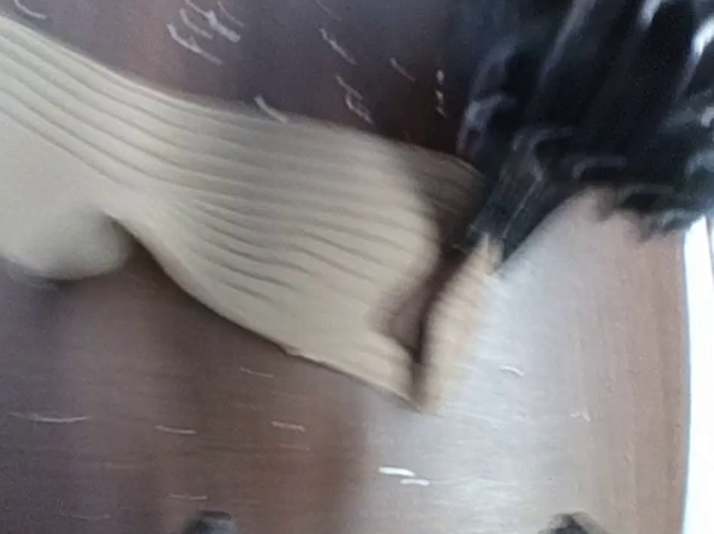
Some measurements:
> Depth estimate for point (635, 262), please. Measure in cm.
17.8
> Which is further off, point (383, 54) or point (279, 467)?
point (383, 54)
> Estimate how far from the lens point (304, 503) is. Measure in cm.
15.0
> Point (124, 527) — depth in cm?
14.0
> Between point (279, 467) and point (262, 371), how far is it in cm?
3.1
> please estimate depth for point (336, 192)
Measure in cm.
16.4
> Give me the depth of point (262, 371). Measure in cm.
15.4
